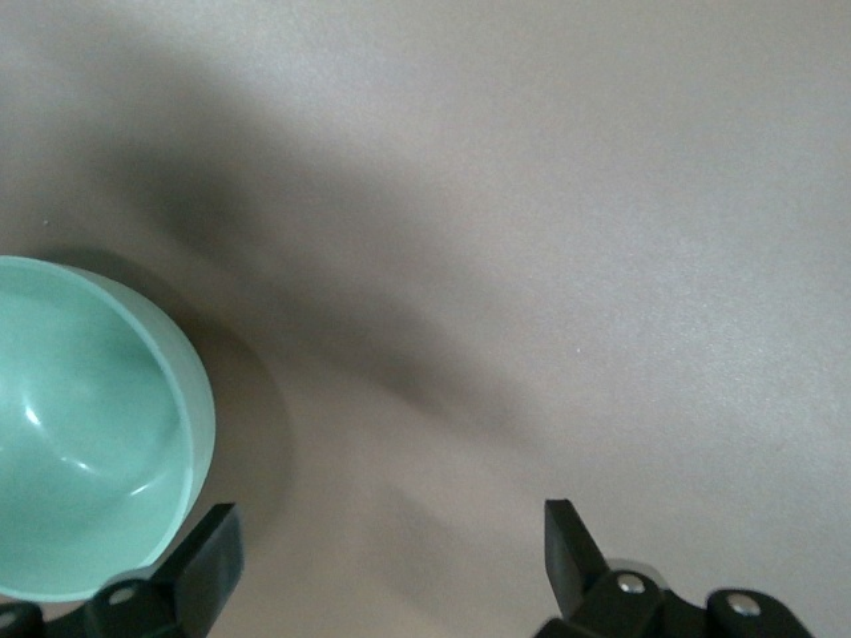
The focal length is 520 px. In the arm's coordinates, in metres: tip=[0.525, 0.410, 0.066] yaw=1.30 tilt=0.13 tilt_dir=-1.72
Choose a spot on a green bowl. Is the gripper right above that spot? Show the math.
Green bowl: pixel (108, 422)
Going straight down, the gripper lands at: (422, 435)
Gap right in the image ≈ -0.145 m
Gap up in the image ≈ 0.005 m
Image right, in the arm's axes = (cos(yaw), sin(yaw)) = (cos(1.30), sin(1.30)) = (0.267, 0.964)
Image up, in the arm's axes = (-sin(yaw), cos(yaw)) = (-0.964, 0.267)
Move = gap right · image right + gap up · image up = -0.145 · (0.267, 0.964) + 0.005 · (-0.964, 0.267) = (-0.044, -0.138) m
Goal = tip + move = (0.525, 0.410) + (-0.044, -0.138) = (0.481, 0.272) m
Distance to move = √((-0.044)² + (-0.138)²) = 0.145 m
Lined up (within 0.02 m)? 0.145 ≥ 0.02, so no
